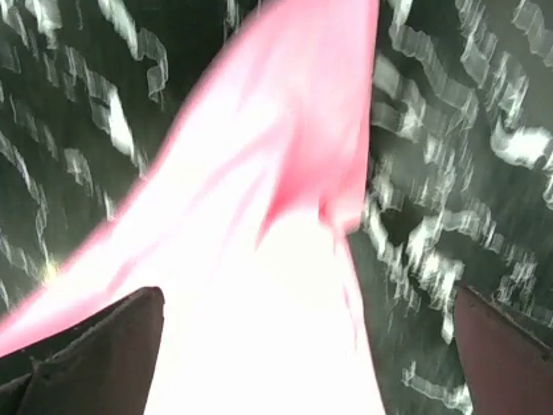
Depth of pixel x=209, y=205 from the viewer?
Answer:
approximately 12.0 inches
Check if pixel x=244, y=17 is closer to camera than pixel x=312, y=344.
Answer:
yep
Estimate the true distance between pixel x=312, y=344 and pixel x=540, y=119.
Answer:
approximately 7.8 inches
How much distance separates the camera from pixel x=39, y=189?
Answer:
approximately 13.0 inches
